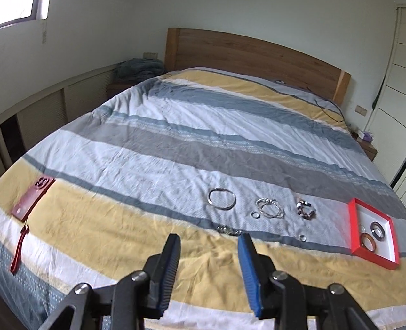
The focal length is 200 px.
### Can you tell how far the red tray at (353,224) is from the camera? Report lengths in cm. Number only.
42.8

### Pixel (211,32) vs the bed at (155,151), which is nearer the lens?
bed at (155,151)

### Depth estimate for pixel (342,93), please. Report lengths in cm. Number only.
154.3

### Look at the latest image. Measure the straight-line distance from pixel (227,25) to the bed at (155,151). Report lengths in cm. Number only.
162.7

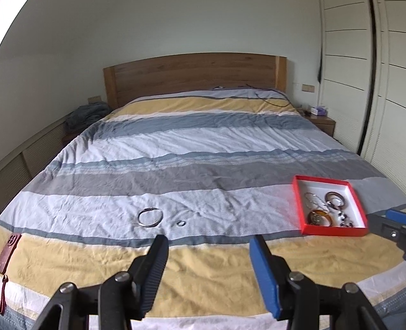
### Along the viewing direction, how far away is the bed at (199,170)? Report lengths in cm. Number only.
68.8

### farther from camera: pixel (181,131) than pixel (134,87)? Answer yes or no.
no

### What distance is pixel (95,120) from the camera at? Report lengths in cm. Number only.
168.7

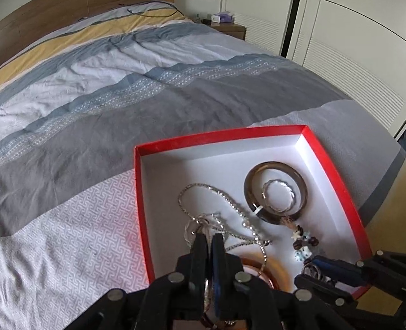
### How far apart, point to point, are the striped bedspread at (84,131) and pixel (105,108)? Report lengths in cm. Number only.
6.0

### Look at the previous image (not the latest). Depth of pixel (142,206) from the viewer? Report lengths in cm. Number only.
53.8

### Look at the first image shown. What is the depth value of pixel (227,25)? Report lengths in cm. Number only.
151.8

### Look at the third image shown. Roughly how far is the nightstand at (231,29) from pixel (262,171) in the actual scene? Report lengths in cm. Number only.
154.5

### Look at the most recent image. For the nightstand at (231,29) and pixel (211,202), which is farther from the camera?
nightstand at (231,29)

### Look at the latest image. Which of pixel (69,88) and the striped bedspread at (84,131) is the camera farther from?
pixel (69,88)

